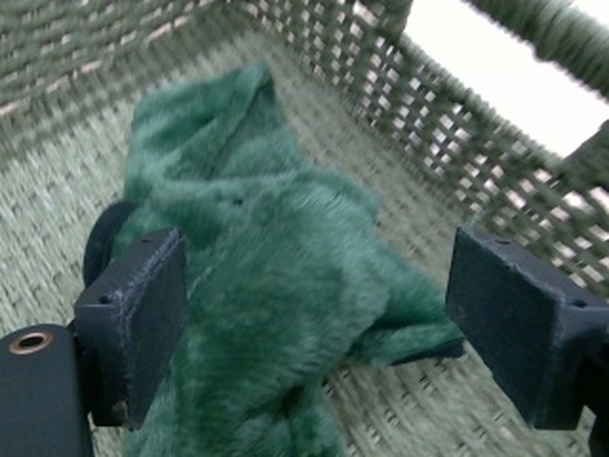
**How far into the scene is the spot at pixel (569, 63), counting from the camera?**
0.127m

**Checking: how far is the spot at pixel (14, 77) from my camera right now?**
0.228m

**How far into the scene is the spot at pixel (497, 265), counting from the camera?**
0.086m

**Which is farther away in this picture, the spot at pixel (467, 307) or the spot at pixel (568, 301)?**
The spot at pixel (467, 307)

